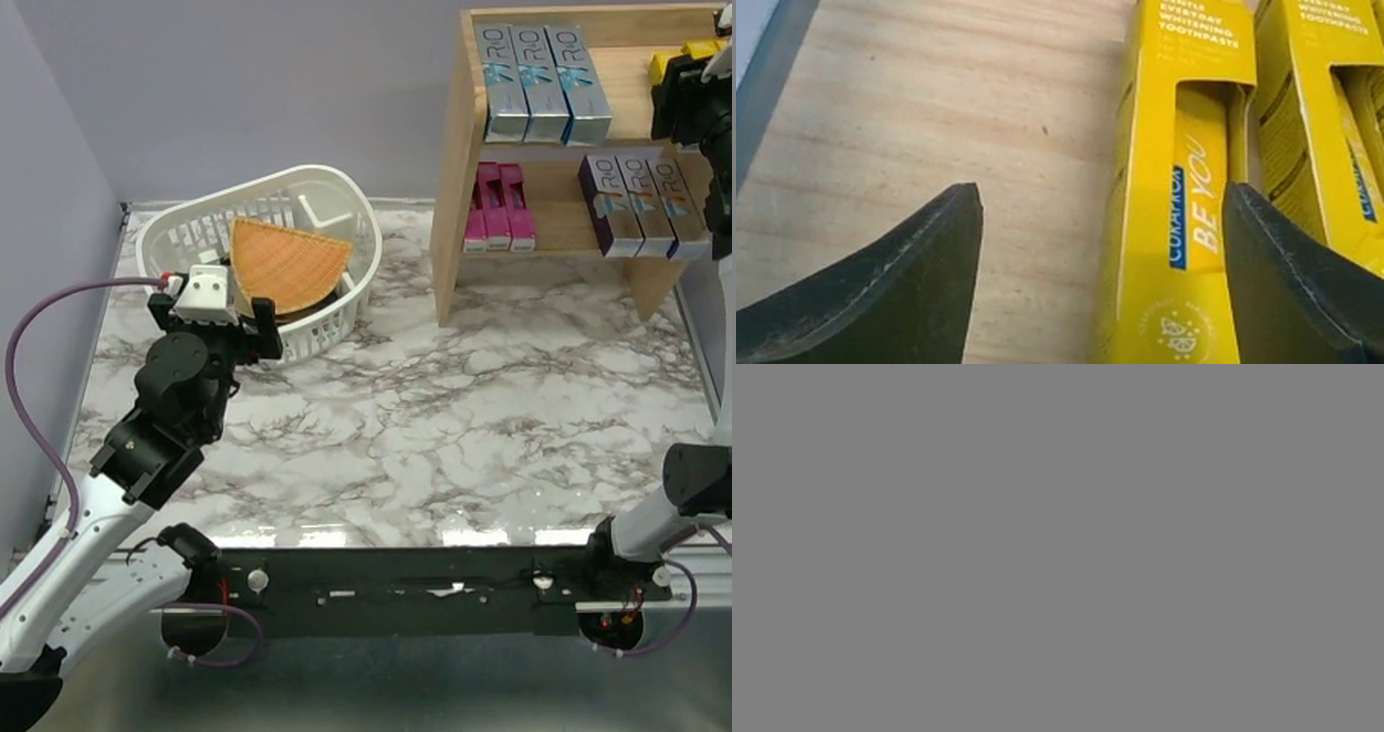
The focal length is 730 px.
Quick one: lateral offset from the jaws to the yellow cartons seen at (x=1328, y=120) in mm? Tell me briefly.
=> Around 64 mm right.
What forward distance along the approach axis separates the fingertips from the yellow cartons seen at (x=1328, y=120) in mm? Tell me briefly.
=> 50 mm ahead.
